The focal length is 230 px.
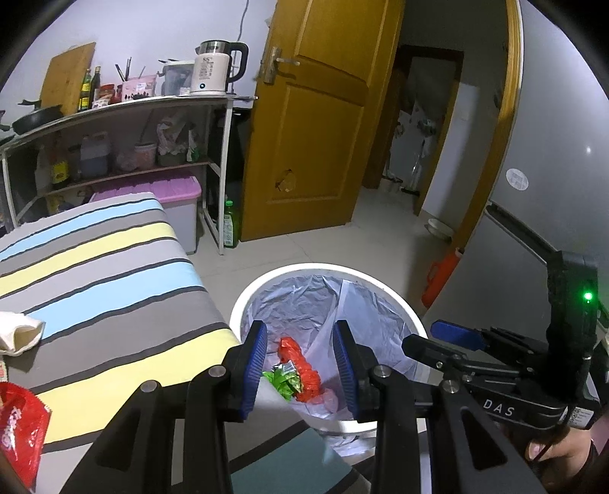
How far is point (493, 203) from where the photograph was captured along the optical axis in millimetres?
411

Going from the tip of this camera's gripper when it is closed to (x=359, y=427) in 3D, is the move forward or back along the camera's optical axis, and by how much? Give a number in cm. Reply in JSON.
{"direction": "forward", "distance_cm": 3.3}

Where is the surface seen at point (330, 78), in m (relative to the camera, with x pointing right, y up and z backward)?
(0.143, 0.921, -0.871)

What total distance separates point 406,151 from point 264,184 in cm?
273.1

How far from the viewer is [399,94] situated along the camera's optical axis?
6.951ft

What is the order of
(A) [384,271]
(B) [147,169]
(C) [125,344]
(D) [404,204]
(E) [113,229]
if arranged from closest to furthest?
(C) [125,344], (E) [113,229], (B) [147,169], (A) [384,271], (D) [404,204]

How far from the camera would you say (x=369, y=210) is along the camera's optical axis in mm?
2006

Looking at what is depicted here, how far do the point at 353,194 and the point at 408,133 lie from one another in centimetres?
212.3

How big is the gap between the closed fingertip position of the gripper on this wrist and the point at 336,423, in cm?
11.0

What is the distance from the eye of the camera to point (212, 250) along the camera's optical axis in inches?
43.37

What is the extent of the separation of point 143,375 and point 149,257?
147mm

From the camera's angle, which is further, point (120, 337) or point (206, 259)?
point (206, 259)

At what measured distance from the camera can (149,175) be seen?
90.9cm

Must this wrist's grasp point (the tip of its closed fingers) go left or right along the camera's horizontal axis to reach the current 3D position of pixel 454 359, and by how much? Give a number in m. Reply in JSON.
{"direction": "right", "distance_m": 0.099}

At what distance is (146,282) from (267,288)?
15.6 centimetres

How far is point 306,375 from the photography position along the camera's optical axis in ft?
1.19

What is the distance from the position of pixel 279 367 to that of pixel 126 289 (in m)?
0.26

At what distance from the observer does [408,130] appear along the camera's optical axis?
2609 millimetres

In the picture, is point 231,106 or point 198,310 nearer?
point 198,310

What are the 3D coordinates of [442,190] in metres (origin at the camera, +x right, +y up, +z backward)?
(1.443, 0.773, -2.009)

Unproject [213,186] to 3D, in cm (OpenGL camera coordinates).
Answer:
(-47.6, 42.8, -114.3)

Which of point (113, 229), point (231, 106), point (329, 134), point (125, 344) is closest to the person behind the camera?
point (125, 344)

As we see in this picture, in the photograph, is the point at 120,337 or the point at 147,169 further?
the point at 147,169

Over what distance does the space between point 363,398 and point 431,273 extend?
3.563 feet

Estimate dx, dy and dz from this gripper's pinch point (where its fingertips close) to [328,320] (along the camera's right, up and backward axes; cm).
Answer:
(4.4, -5.6, -24.7)

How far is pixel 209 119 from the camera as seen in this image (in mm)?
985

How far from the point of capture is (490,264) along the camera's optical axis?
17.07 inches
